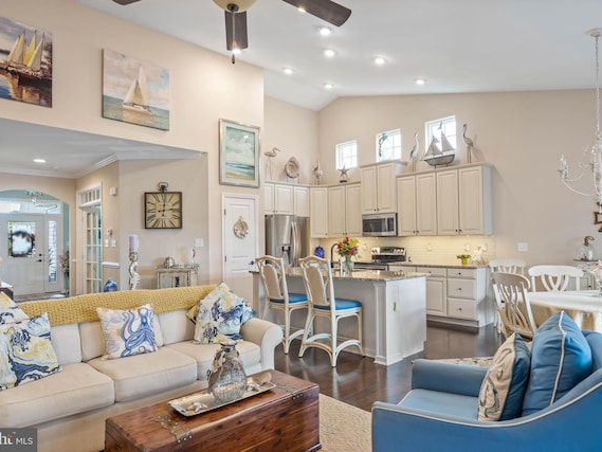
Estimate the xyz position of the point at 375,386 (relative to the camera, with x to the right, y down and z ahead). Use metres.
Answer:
(0.62, 1.35, 3.41)

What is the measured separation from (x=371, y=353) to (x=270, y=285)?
1.33m

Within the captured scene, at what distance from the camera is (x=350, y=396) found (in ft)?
10.5

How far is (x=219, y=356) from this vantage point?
215 cm

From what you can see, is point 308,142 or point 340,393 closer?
point 340,393

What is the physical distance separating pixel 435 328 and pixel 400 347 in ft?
5.71

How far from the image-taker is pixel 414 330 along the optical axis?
437cm

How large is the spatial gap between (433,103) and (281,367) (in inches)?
198

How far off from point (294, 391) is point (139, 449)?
34.2 inches

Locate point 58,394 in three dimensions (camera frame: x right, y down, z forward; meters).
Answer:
(-1.33, 0.93, 2.25)

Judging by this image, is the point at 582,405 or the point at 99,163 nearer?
the point at 582,405

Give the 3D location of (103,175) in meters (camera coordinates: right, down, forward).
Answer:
(-3.22, -0.83, 6.64)

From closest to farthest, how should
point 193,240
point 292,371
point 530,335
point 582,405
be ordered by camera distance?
point 582,405, point 530,335, point 292,371, point 193,240

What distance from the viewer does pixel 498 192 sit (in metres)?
6.00

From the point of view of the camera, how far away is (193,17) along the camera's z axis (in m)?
4.90

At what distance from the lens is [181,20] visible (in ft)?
16.4

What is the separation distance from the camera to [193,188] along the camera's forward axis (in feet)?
19.9

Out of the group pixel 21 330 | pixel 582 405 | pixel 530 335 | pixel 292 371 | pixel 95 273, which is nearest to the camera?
pixel 582 405

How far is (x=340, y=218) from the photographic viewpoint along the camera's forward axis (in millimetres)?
7872

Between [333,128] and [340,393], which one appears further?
[333,128]

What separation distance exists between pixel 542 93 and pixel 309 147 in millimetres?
4274

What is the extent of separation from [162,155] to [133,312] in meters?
3.48

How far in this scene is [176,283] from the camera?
5780mm
